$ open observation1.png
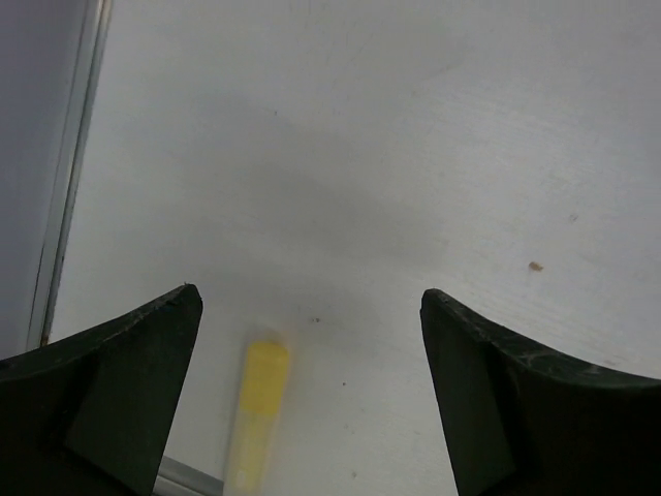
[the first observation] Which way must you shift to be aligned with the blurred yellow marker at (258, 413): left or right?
Left, that's it.
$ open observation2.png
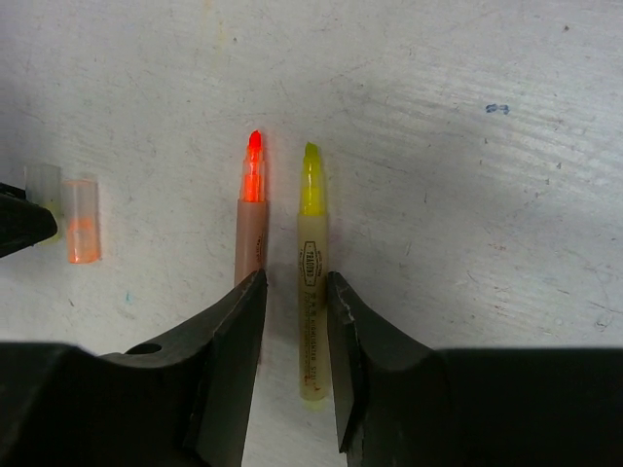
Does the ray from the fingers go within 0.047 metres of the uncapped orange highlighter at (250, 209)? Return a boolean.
True
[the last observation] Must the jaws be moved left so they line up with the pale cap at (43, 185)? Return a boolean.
True
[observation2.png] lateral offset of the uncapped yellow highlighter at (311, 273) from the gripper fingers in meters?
It comes to 0.006 metres to the right.
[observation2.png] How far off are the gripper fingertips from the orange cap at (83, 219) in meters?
The orange cap at (83, 219) is 0.108 metres away.
